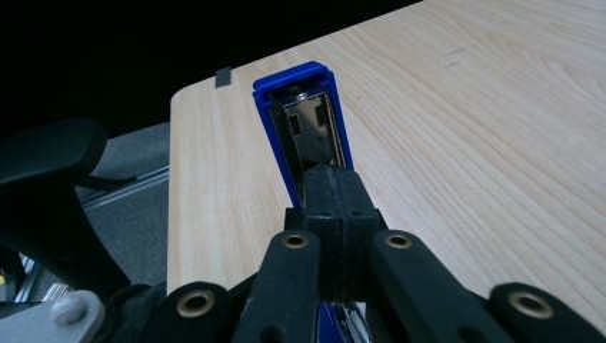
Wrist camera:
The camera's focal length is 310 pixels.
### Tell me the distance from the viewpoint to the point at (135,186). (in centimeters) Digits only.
132.4

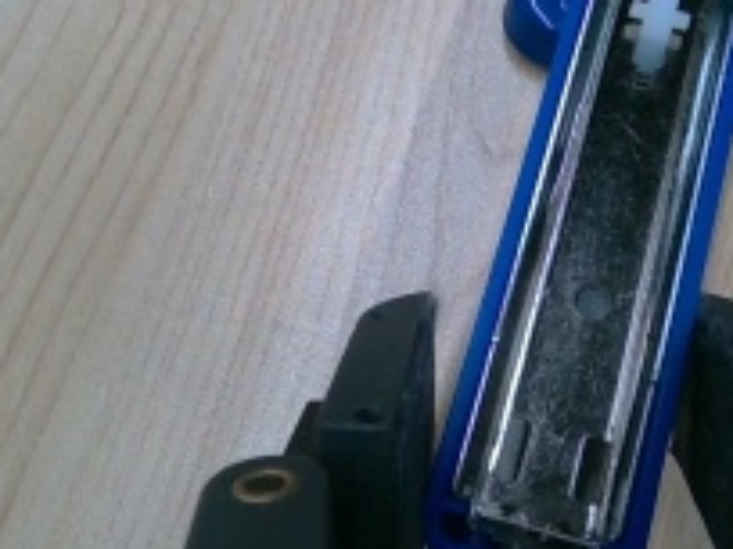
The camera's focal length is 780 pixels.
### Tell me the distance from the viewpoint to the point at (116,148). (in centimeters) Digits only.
14.9

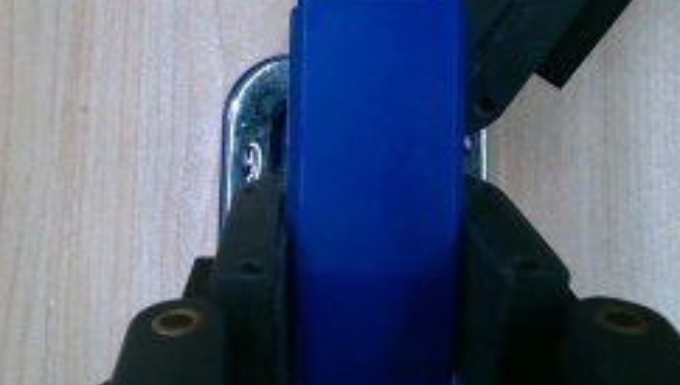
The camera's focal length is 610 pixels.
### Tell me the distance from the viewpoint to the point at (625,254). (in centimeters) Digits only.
14.2

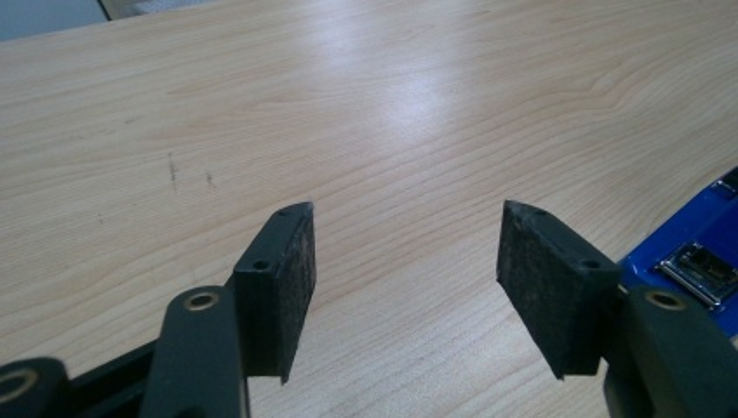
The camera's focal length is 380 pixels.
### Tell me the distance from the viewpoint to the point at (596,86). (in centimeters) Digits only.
30.0

